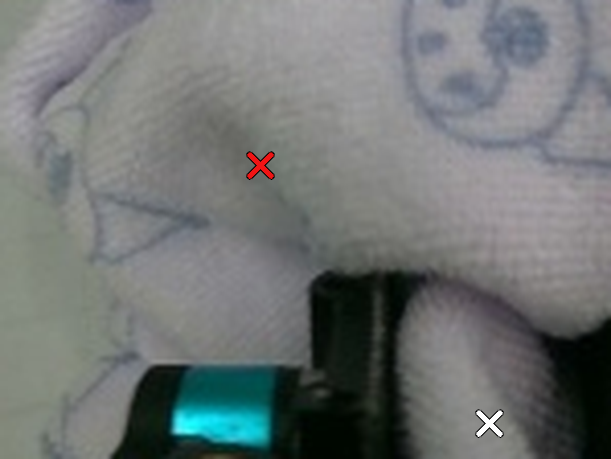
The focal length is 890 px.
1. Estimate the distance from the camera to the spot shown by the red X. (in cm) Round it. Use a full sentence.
Relative to the camera, the spot shown by the red X sits at a depth of 10 cm.
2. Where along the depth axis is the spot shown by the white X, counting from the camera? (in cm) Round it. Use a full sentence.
The range from the camera to the spot shown by the white X is 8 cm.
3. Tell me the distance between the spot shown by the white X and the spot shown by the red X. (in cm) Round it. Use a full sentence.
The distance from the spot shown by the white X to the spot shown by the red X is 4 cm.
